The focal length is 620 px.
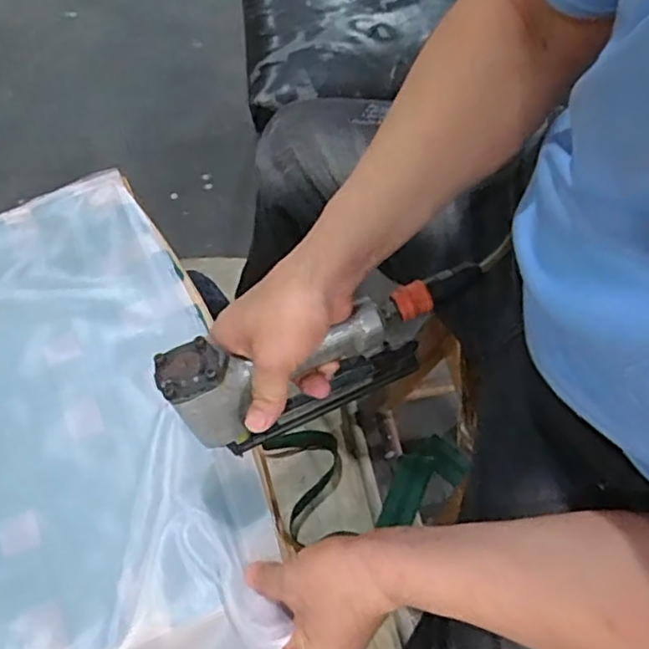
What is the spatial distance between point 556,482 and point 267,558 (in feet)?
0.788

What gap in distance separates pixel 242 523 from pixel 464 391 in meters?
0.229

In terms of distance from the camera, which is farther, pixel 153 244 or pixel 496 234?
pixel 153 244

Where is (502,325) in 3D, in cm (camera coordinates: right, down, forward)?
(14.6, 0.1, 51.0)

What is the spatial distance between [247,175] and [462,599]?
1078 mm

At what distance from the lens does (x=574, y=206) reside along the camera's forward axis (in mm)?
354

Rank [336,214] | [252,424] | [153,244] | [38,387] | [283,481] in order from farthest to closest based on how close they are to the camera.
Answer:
[283,481], [153,244], [38,387], [252,424], [336,214]

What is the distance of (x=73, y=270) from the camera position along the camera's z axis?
66.1cm

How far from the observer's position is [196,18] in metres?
1.514

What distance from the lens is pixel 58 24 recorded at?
5.052 ft

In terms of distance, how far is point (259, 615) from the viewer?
47.2 cm

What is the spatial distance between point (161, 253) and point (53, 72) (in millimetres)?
1042

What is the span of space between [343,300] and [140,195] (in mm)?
927

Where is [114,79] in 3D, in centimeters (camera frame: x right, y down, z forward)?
(-47.7, -55.8, 140.7)

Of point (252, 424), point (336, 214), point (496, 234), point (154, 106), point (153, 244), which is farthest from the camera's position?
point (154, 106)

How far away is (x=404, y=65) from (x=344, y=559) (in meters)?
0.645

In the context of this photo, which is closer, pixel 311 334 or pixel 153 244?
pixel 311 334

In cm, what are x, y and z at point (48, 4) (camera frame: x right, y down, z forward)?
(-70.3, -81.6, 157.7)

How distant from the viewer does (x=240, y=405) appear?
0.473 m

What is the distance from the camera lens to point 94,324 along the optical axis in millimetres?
628

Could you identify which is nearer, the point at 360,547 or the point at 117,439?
the point at 360,547

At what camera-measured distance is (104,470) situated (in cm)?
56.0

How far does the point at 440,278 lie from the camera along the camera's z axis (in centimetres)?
49.0
